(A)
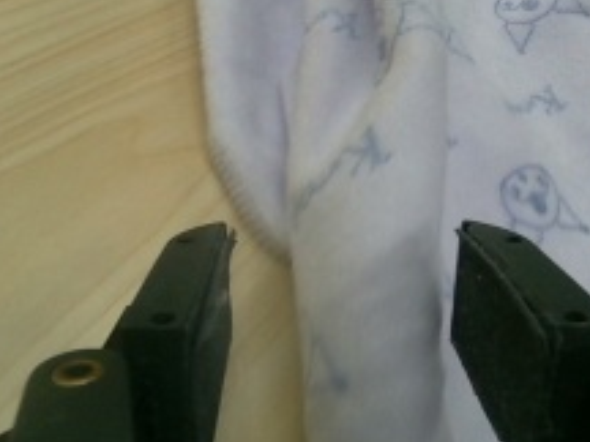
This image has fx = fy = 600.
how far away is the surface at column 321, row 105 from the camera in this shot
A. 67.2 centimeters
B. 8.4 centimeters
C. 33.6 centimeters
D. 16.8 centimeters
D

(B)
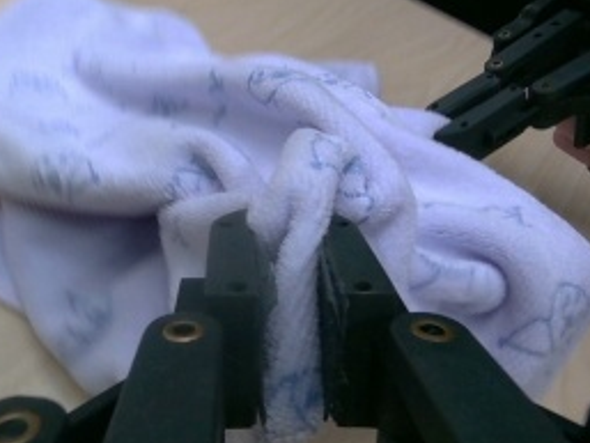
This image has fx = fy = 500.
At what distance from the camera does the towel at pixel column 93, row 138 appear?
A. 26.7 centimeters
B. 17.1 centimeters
B

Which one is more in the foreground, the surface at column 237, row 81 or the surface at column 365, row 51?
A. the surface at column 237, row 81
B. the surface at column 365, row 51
A

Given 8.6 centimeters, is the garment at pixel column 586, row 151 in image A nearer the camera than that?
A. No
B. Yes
A

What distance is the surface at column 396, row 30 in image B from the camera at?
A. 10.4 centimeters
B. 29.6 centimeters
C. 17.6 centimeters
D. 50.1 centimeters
D

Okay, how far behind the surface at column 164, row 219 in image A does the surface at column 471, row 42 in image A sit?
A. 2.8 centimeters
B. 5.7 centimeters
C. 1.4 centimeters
B

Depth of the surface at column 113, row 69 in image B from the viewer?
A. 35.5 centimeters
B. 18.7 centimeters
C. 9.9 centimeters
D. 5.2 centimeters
B

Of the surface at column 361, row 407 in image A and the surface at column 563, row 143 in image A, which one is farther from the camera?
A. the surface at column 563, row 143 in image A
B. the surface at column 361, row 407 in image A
A

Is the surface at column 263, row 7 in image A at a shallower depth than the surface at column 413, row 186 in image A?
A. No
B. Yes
A

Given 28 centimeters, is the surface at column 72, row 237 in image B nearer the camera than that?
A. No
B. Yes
B

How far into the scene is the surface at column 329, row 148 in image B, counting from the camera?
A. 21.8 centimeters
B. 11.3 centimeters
B

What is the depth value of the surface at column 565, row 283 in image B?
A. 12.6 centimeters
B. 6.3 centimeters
A

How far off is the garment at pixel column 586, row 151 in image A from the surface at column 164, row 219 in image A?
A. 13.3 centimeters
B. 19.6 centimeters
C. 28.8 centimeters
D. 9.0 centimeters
A

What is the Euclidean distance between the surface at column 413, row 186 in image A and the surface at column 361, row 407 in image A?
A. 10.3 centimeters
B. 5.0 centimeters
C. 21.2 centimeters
B

